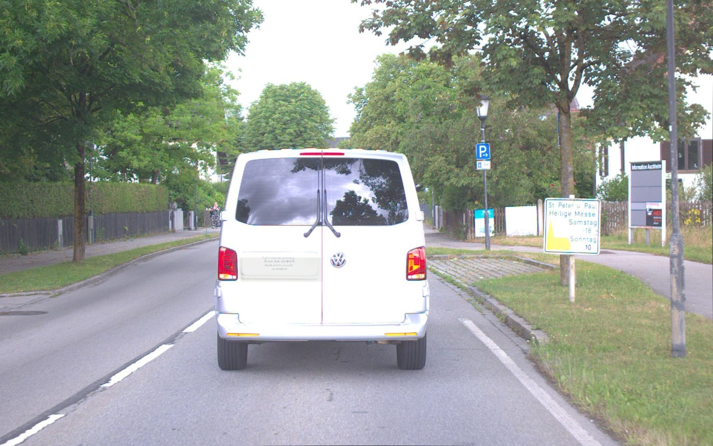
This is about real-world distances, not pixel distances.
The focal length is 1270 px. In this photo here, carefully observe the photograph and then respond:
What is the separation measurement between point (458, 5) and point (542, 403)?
31.4ft

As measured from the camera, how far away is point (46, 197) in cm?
3969

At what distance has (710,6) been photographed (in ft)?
64.1

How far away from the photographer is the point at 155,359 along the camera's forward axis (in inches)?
484

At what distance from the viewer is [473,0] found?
60.1 feet

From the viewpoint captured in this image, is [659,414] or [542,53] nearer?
[659,414]

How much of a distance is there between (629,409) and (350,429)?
1971 mm

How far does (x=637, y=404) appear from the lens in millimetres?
8996

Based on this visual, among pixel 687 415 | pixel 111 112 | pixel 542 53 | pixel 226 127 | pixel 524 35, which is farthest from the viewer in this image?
pixel 226 127

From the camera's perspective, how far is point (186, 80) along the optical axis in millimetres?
31415

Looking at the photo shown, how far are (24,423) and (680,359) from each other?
5905mm

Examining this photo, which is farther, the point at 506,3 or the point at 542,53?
the point at 542,53

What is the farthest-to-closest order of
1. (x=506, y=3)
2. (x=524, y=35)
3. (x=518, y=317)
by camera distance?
(x=524, y=35) → (x=506, y=3) → (x=518, y=317)

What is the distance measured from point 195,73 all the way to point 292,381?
71.0 ft

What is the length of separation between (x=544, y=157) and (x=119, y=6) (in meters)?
22.2

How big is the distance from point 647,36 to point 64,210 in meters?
27.8

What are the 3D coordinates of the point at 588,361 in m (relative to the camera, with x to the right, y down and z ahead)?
(2.10, 1.27, 11.39)

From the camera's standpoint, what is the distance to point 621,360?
11559 mm

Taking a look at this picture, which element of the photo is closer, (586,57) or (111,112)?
(586,57)

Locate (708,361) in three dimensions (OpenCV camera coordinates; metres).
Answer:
(3.22, 1.29, 11.58)

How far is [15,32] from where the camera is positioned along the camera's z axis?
65.7ft

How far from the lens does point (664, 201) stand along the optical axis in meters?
33.6

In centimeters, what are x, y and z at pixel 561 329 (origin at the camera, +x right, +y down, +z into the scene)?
(226, 120, 1387)
